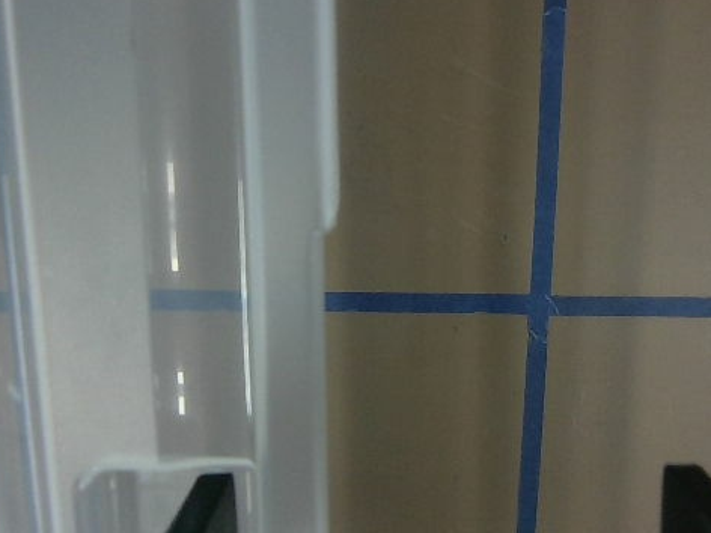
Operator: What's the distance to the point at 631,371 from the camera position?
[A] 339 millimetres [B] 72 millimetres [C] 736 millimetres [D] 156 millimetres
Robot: A
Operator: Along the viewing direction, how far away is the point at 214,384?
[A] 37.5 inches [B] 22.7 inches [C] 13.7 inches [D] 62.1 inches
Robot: C
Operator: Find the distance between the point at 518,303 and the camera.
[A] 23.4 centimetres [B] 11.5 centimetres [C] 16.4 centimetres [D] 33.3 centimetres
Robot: D
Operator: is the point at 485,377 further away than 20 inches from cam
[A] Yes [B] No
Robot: B
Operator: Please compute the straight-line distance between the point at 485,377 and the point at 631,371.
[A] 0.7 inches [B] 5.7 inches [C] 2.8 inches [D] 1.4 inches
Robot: C
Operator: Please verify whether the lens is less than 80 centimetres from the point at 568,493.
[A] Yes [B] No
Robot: A
